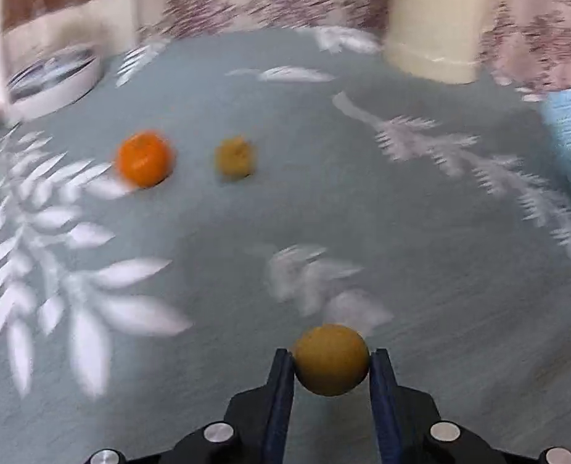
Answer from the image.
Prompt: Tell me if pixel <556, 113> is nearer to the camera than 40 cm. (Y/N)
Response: Y

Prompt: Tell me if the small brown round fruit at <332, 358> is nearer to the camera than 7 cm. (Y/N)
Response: N

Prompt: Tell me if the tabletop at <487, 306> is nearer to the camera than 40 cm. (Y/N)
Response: Y

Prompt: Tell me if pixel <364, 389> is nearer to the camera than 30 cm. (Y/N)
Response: Y

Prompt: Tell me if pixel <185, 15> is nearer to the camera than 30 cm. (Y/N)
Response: N

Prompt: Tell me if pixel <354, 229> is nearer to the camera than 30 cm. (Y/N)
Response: Y

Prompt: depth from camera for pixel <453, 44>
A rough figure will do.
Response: Around 37 cm

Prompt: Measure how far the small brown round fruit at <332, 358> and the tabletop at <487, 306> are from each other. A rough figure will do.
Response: Around 10 cm

